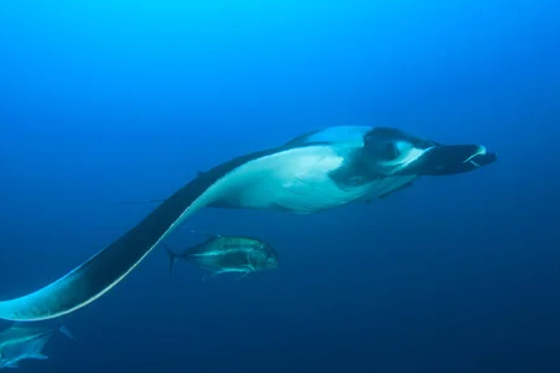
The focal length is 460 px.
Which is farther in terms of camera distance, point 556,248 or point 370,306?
point 556,248

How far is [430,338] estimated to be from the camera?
32.8 ft

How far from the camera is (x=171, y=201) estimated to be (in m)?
1.78

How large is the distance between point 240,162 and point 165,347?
34.8ft

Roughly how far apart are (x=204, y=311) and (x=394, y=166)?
11201 mm

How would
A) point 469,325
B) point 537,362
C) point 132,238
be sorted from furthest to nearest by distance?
point 469,325, point 537,362, point 132,238

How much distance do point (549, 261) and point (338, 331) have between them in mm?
6909

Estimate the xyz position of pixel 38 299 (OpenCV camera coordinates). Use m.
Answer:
(-0.71, 0.34, 1.36)

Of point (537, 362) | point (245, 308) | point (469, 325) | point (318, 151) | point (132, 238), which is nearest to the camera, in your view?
point (132, 238)

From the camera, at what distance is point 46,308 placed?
135 centimetres

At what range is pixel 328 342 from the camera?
10.3 meters

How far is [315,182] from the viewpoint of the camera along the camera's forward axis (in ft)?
8.75

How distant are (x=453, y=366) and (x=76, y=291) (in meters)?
9.14

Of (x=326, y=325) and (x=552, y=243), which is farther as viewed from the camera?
(x=552, y=243)

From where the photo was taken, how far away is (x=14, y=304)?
1.39m

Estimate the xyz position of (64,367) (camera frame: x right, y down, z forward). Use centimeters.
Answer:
(-512, 432, 1092)

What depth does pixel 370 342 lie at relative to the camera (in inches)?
397

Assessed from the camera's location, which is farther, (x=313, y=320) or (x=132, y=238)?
(x=313, y=320)

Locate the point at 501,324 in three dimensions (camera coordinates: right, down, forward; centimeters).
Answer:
(497, 310, 1002)

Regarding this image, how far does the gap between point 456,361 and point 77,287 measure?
30.5 ft

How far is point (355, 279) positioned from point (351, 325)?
2439 mm

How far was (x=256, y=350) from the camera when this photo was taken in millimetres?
10762

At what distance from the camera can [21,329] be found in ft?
16.6
